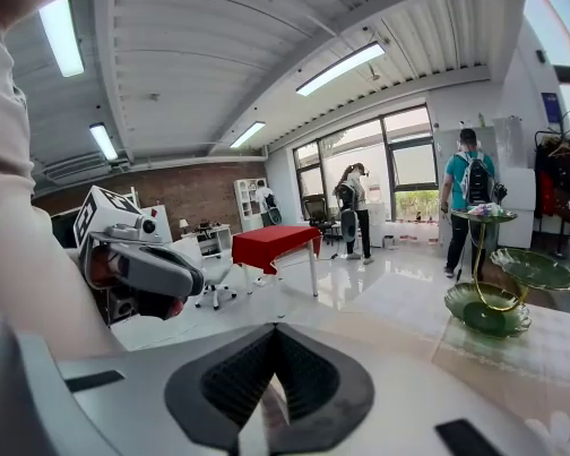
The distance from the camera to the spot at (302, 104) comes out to 3.0 m.
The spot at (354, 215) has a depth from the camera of 2.4 m.
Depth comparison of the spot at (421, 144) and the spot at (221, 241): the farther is the spot at (221, 241).
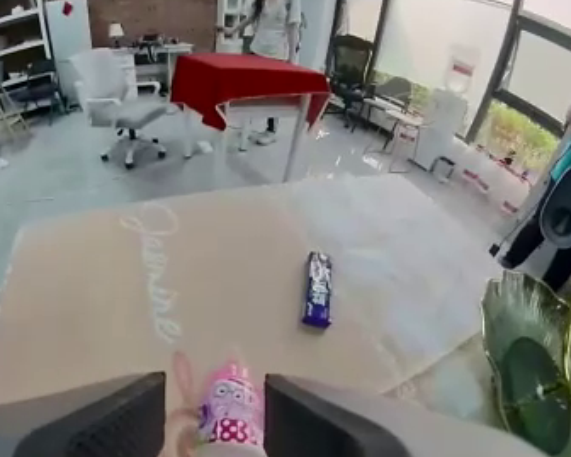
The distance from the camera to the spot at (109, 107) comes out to 1.4 m.
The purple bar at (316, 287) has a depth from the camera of 0.2 m.
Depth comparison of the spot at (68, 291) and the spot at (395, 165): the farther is the spot at (395, 165).
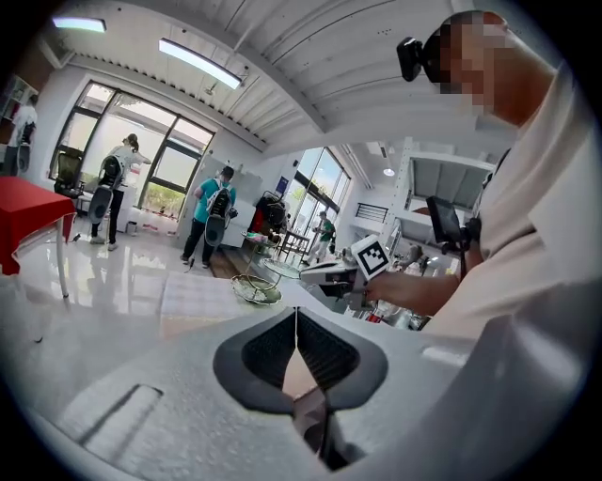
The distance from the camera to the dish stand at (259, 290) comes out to 0.6 m.
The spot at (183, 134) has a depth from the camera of 2.2 m.
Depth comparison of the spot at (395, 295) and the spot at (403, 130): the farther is the spot at (403, 130).
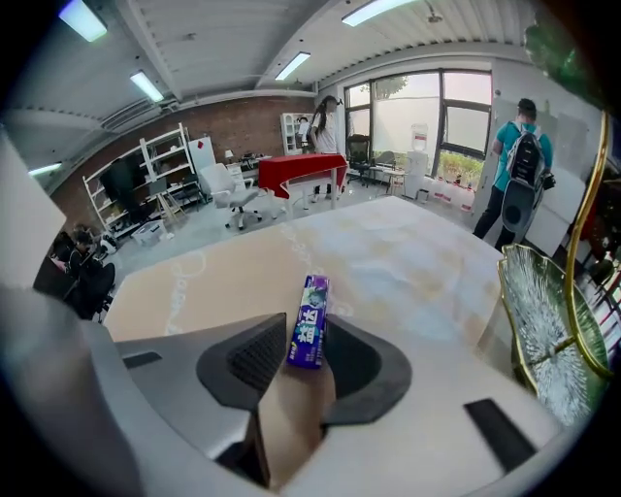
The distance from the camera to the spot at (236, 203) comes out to 1.6 m.
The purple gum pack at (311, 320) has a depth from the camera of 0.1 m.
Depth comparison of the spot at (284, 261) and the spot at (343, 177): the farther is the spot at (343, 177).
